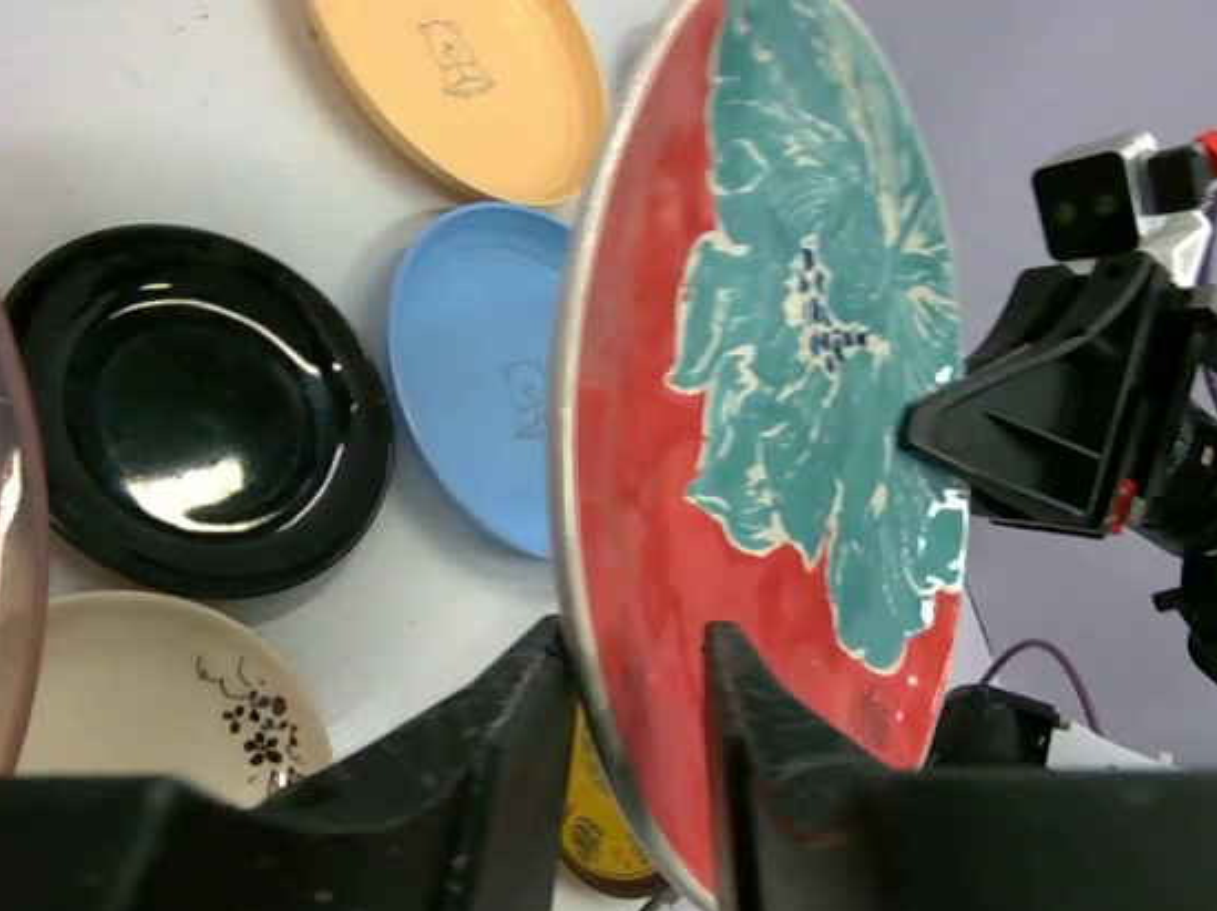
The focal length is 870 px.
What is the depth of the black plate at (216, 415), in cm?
34.2
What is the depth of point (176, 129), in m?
0.368
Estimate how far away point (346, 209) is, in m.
0.422
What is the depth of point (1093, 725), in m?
0.793
